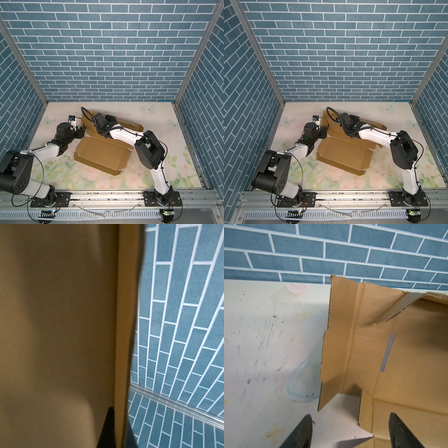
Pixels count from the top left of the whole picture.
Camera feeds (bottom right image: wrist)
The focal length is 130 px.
Going 18 centimeters along the direction the fingers point: short of the cardboard at pixel (436, 369) still? Reply YES or NO. NO
The cardboard at pixel (436, 369) - right of the hand or not? Reply YES or NO. YES
